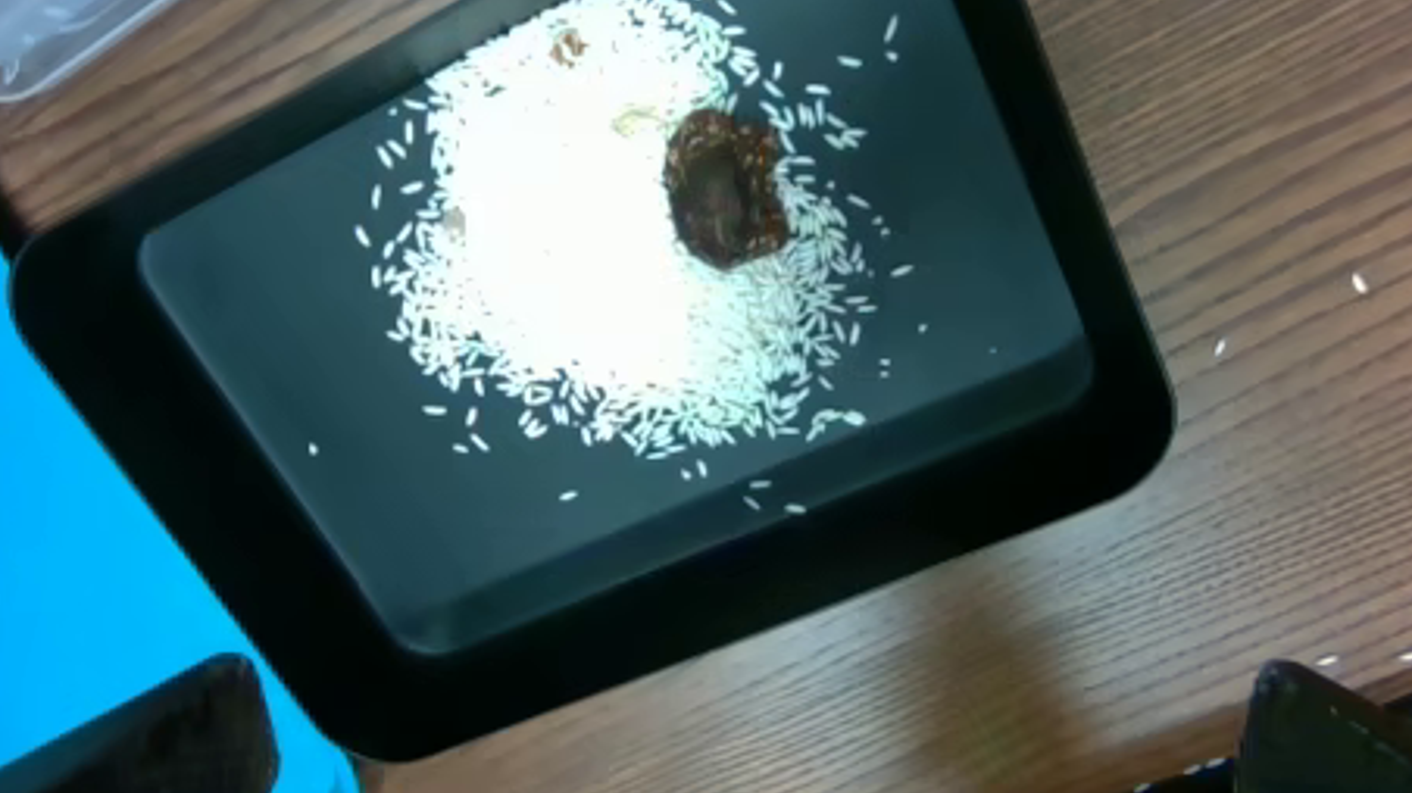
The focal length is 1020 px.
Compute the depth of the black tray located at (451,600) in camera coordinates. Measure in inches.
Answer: 13 inches from the camera.
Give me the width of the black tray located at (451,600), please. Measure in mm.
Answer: Close to 199 millimetres.
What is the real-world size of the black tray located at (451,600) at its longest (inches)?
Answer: It's about 11 inches long.
